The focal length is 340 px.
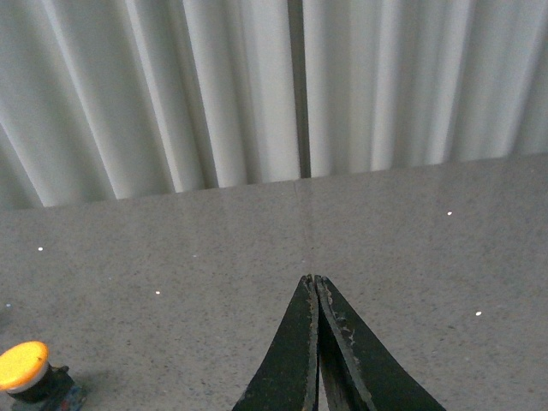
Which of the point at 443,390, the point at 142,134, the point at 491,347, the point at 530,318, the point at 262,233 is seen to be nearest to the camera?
the point at 443,390

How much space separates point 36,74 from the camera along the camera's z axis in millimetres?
546

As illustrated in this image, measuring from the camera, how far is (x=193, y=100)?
0.597m

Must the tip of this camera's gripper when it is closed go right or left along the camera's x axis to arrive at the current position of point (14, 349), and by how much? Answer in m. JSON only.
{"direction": "left", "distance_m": 0.205}

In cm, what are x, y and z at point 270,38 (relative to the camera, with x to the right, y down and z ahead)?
(-0.7, -26.7, 53.1)

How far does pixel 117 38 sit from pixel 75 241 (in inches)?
12.79

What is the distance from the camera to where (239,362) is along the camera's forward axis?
1.060 feet

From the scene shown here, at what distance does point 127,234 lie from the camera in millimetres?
532

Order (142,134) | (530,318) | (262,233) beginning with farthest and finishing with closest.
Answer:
(142,134)
(262,233)
(530,318)

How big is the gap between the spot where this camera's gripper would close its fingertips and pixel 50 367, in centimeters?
26.1

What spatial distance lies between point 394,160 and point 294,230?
0.937 feet

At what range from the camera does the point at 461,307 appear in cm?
36.2

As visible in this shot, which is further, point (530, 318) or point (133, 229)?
point (133, 229)

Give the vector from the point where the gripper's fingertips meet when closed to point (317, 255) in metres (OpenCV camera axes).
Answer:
(0.049, 0.039, 0.355)

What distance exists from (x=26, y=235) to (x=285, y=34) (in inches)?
20.63

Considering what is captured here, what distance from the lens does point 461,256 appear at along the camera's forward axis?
1.424 ft

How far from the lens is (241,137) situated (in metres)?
0.629

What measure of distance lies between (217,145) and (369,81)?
28.7cm

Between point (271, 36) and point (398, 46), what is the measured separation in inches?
7.96

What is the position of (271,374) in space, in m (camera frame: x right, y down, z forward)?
(0.000, 0.030, 0.062)

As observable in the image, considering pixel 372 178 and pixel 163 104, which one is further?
pixel 372 178

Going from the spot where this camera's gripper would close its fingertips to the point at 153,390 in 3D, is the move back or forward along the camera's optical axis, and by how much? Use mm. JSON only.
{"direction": "forward", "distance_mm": 203}

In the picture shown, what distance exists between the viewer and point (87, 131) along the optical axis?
0.613m

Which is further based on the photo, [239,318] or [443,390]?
[239,318]

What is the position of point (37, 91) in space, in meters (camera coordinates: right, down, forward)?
(-0.390, -0.195, 0.555)

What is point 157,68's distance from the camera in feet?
1.752
